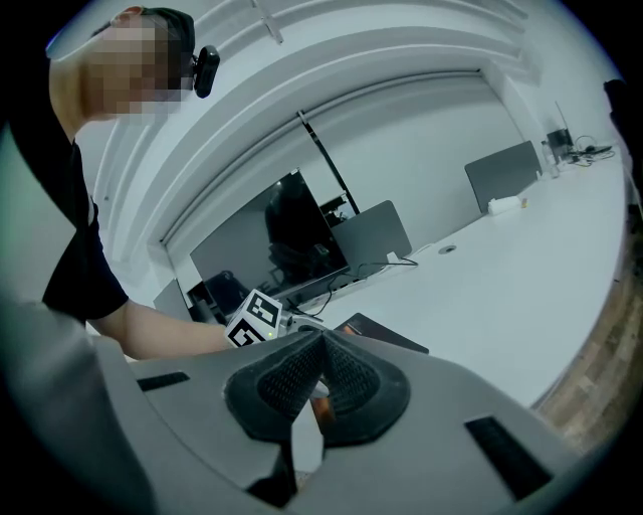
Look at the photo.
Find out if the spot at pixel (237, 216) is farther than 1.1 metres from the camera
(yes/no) No.
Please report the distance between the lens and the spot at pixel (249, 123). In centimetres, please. 67.9 centimetres.
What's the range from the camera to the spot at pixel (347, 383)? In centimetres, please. 7.2 centimetres.
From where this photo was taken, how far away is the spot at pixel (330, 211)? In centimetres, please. 89.8 centimetres.
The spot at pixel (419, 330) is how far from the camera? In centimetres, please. 24.2 centimetres.
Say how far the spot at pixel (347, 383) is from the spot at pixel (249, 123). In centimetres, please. 115.1 centimetres.
